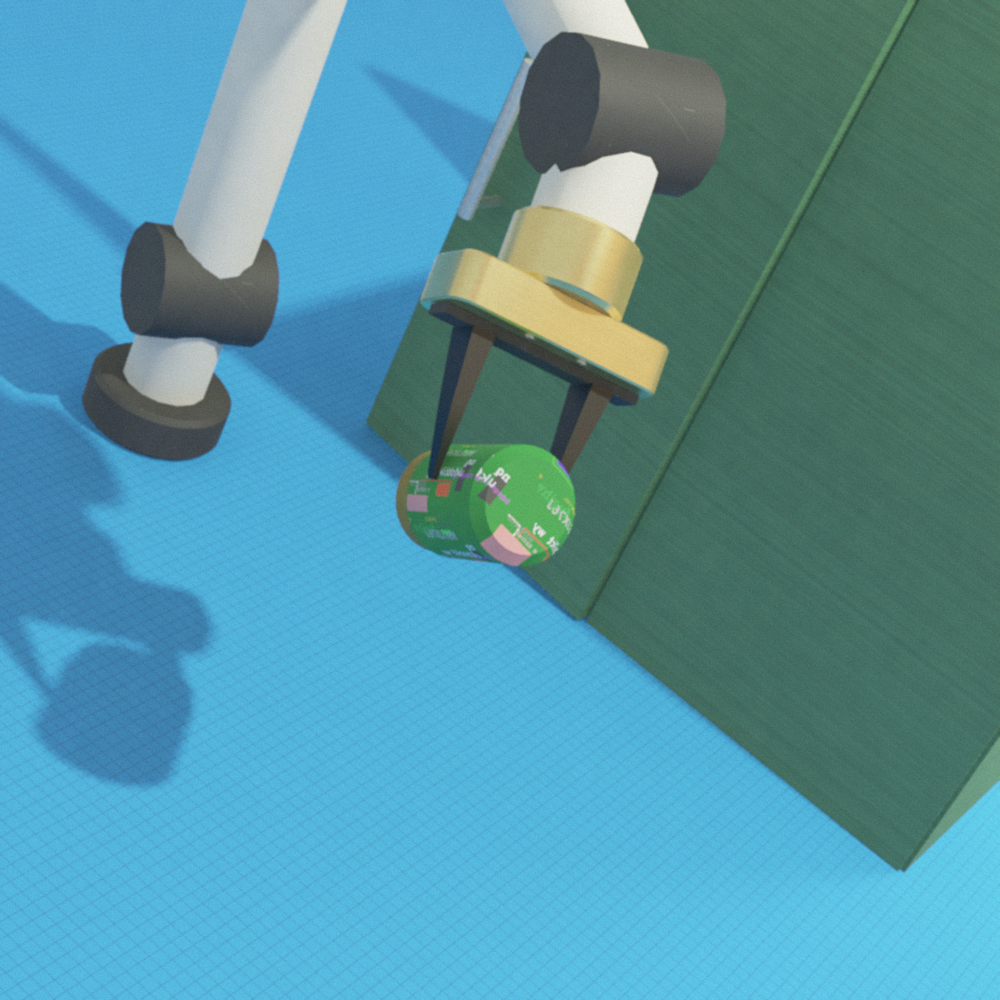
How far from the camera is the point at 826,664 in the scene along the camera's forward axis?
4.434 ft

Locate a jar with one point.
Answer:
(488,504)

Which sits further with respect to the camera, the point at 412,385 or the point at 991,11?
the point at 412,385

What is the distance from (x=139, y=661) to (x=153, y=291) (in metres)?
0.265

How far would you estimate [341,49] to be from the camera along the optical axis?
215.8 centimetres

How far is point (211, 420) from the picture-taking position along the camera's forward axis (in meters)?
1.411

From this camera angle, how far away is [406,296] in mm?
1755

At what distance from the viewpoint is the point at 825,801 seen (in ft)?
4.521

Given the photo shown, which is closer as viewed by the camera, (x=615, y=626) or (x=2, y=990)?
(x=2, y=990)

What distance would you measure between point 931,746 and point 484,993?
0.373m

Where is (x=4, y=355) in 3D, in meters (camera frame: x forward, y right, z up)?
(1.438, -0.352, 0.103)

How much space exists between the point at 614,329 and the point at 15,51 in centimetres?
97.3

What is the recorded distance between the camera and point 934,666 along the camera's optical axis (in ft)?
4.287

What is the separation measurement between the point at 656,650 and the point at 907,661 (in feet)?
0.623

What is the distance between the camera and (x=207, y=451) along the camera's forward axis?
1430mm

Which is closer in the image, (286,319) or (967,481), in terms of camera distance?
(967,481)

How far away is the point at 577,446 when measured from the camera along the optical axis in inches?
42.64

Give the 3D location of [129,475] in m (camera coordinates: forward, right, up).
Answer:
(1.380, -0.253, 0.017)
